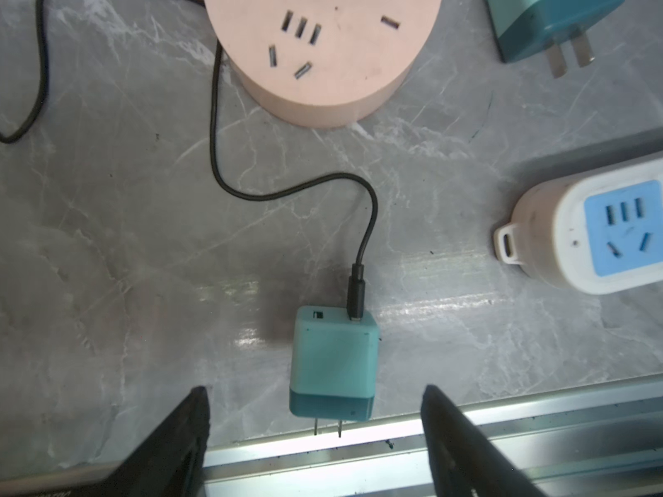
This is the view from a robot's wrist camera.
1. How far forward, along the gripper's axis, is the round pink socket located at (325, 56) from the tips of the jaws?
Roughly 7.7 centimetres.
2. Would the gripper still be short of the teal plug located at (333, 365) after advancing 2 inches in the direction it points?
No
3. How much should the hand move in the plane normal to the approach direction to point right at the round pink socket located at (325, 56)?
0.5 centimetres right, then 10.1 centimetres up.
